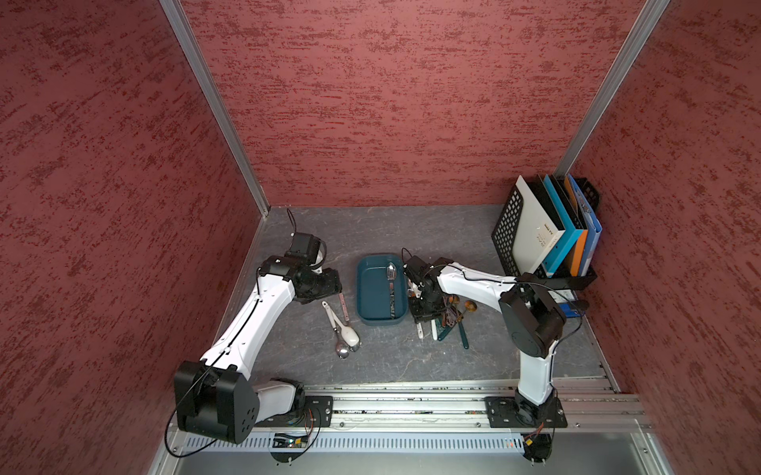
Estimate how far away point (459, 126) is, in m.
0.968
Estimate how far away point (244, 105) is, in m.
0.921
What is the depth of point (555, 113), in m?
0.943
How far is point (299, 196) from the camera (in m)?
1.225
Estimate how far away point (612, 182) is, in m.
0.871
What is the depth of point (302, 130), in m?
0.987
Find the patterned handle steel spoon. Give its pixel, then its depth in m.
(391, 271), 1.005 m
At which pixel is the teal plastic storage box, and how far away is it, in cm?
(372, 293), 96.4 cm
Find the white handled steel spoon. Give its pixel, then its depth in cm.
(342, 351), 85.8 cm
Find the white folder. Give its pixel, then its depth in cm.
(537, 232), 82.9 cm
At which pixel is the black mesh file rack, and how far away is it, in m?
(593, 195), 0.927 m
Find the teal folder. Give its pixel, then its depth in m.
(571, 235), 0.778 m
